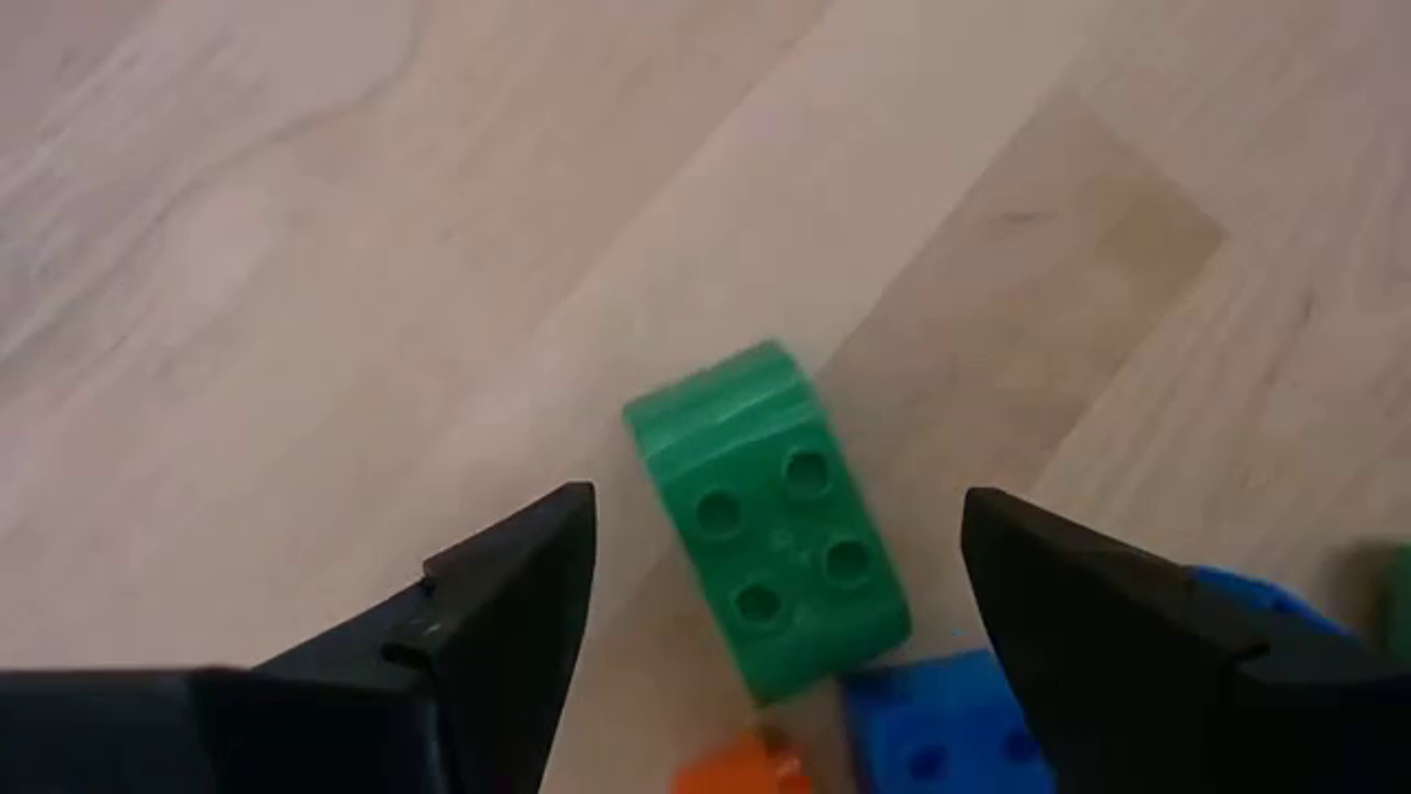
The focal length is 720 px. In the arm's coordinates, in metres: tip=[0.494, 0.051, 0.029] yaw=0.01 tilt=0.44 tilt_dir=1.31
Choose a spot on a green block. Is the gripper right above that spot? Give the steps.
Green block: pixel (741, 455)
Going straight down, the gripper lands at: (762, 521)
Error right in the picture: about -0.004 m
Error up in the picture: about 0.011 m
Picture right, in the arm's axes = (cos(yaw), sin(yaw)) = (cos(0.01), sin(0.01)) = (1.000, 0.010)
Picture up, in the arm's axes = (-sin(yaw), cos(yaw)) = (-0.010, 1.000)
Move = error right * picture right + error up * picture up = -0.004 * (1.000, 0.010) + 0.011 * (-0.010, 1.000) = (-0.004, 0.011) m
Target = tip + move = (0.494, 0.051) + (-0.004, 0.011) = (0.490, 0.062) m
Distance to move = sqrt((-0.004)^2 + 0.011^2) = 0.012 m
Lined up (within 0.02 m)? 0.012 < 0.02, so yes
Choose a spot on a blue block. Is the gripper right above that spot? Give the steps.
Blue block: pixel (942, 739)
Going straight down, the gripper lands at: (762, 521)
Error right in the picture: about 0.032 m
Error up in the picture: about -0.038 m
Picture right, in the arm's axes = (cos(yaw), sin(yaw)) = (cos(0.01), sin(0.01)) = (1.000, 0.010)
Picture up, in the arm's axes = (-sin(yaw), cos(yaw)) = (-0.010, 1.000)
Move = error right * picture right + error up * picture up = 0.032 * (1.000, 0.010) + (-0.038) * (-0.010, 1.000) = (0.032, -0.038) m
Target = tip + move = (0.494, 0.051) + (0.032, -0.038) = (0.526, 0.013) m
Distance to move = sqrt(0.032^2 + (-0.038)^2) = 0.050 m
Lined up (within 0.02 m)? 0.050 >= 0.02, so no
